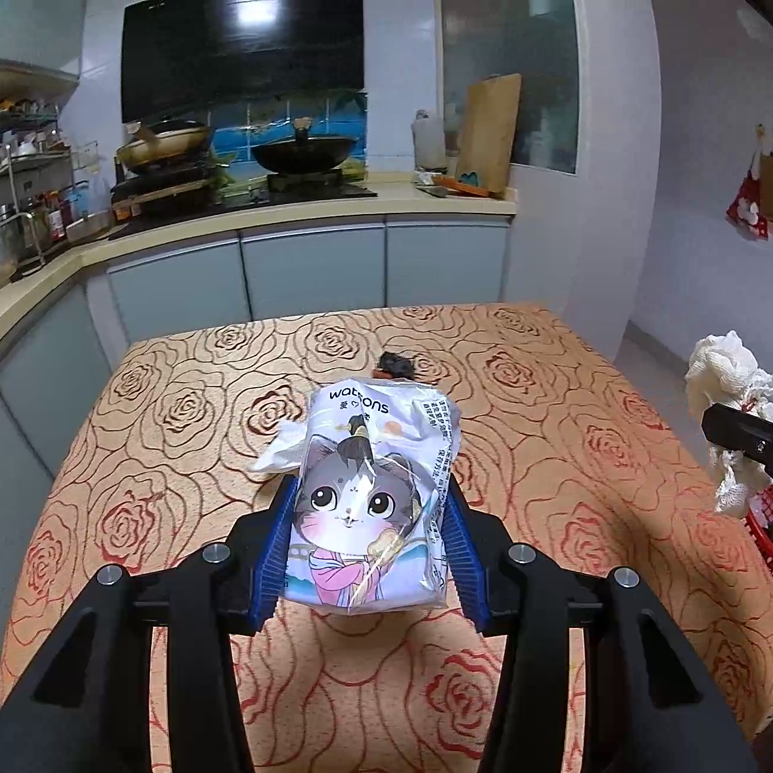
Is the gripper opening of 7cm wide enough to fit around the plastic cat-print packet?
yes
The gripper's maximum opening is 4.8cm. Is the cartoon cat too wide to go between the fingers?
no
